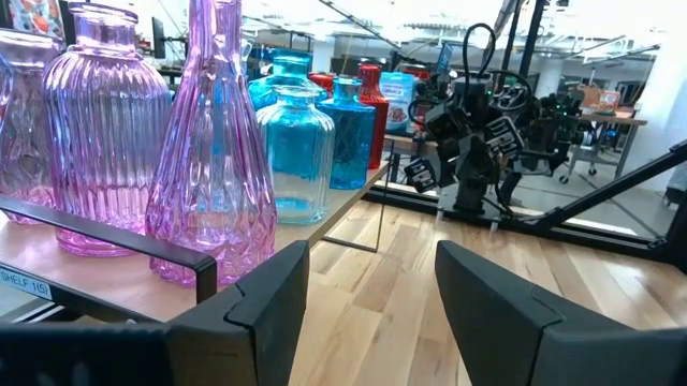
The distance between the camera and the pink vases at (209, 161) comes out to 16.5 cm.
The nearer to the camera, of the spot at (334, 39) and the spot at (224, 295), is the spot at (224, 295).
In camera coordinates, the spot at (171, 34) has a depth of 404.0 cm.
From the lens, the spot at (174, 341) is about 3.5 cm away.
